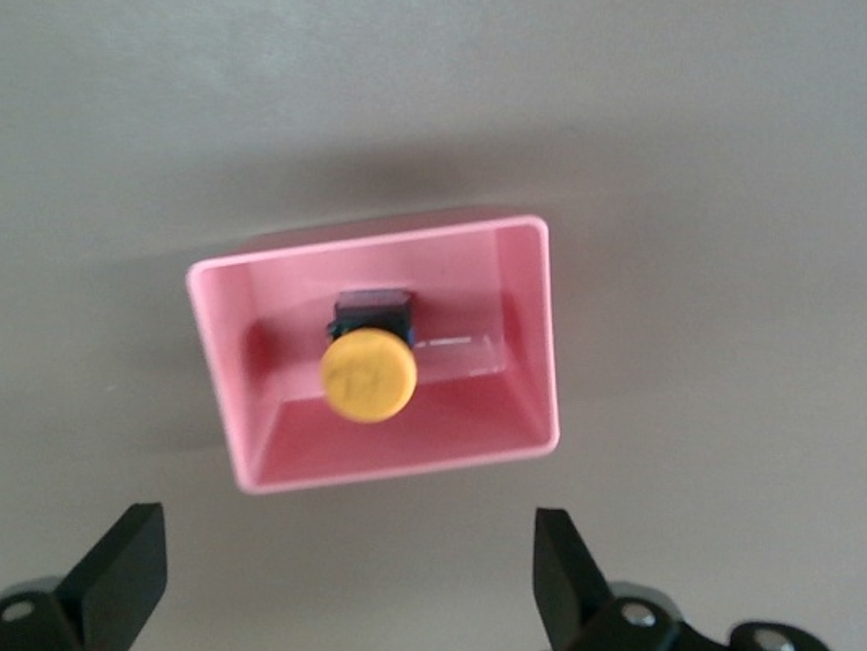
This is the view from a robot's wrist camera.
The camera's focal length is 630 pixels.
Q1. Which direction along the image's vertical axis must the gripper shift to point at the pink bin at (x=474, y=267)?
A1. up

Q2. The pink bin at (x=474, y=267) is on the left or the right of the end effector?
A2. right

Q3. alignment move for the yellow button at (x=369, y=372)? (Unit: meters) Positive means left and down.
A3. (-0.001, -0.018)

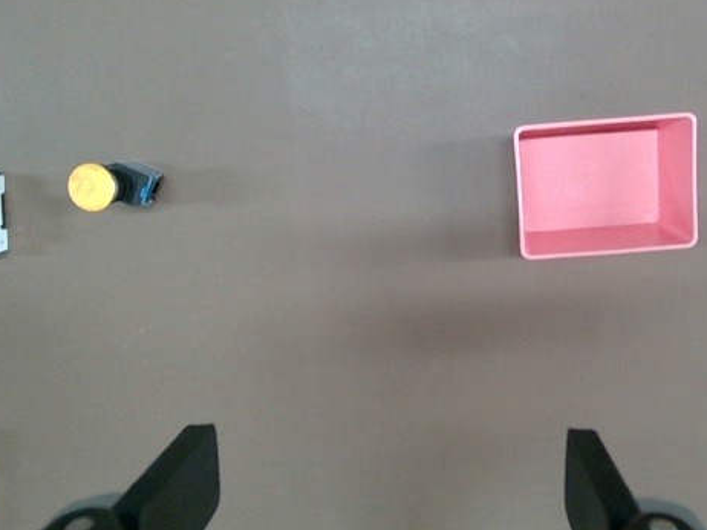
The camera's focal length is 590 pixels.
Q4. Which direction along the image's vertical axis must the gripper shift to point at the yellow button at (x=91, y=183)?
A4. up

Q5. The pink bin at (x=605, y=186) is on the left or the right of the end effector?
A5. right

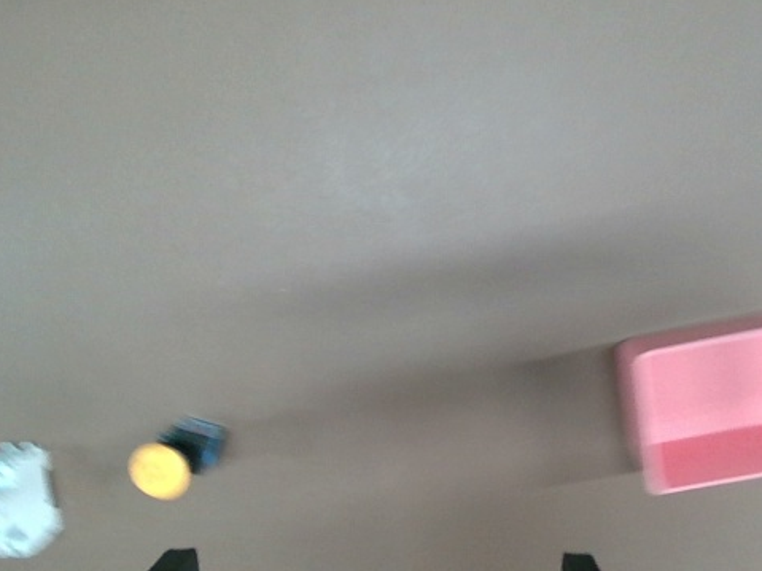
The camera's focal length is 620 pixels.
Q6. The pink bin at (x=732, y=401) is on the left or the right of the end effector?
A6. right

